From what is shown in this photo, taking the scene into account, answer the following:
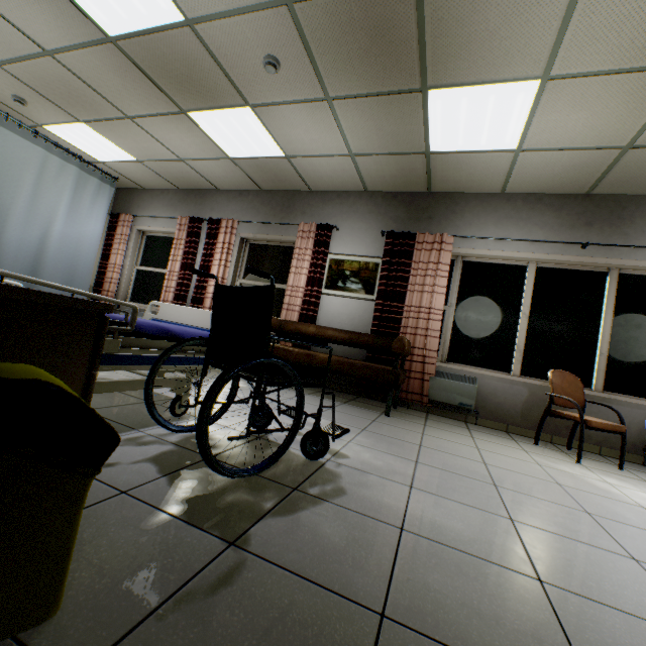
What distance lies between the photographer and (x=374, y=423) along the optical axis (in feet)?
10.8

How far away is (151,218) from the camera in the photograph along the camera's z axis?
22.7 feet

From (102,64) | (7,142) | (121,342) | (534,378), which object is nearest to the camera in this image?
(121,342)

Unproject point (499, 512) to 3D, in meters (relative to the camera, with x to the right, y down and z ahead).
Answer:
(0.93, 1.00, 1.71)

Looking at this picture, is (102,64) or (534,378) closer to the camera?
(102,64)

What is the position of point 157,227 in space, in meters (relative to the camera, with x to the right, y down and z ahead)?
(-3.47, -2.01, 6.80)

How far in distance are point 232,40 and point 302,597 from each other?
4050 mm

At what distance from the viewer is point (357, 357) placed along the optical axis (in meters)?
5.06

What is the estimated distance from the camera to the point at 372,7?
2.47 m

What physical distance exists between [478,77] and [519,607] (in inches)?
145

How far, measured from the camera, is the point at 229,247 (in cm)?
598

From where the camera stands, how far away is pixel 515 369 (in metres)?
4.45

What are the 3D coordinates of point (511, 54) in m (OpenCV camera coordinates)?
(1.53, -2.19, 2.62)

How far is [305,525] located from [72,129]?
22.2 ft

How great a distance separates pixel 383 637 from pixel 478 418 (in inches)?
161

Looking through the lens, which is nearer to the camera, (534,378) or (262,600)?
(262,600)

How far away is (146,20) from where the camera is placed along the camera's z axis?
2.95 m

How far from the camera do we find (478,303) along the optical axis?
4.74 m

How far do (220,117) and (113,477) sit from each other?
14.2ft

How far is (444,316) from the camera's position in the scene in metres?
4.81

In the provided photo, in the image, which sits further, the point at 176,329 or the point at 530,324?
the point at 530,324

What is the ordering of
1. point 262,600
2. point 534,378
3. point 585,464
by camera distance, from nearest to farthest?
point 262,600
point 585,464
point 534,378

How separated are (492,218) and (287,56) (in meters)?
3.36
